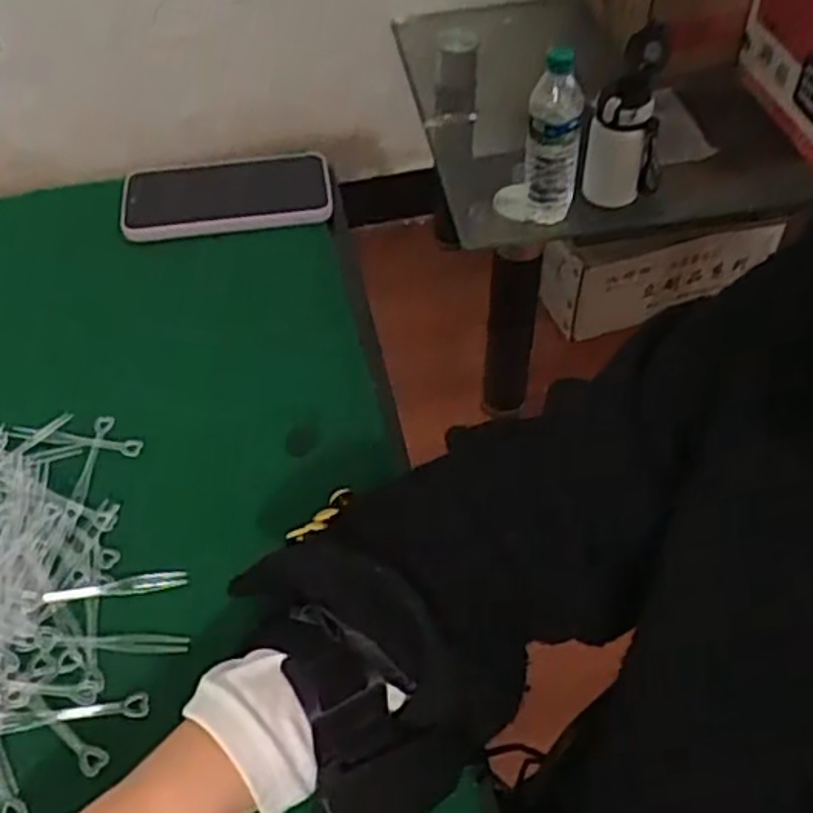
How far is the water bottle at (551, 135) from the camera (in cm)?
109.8
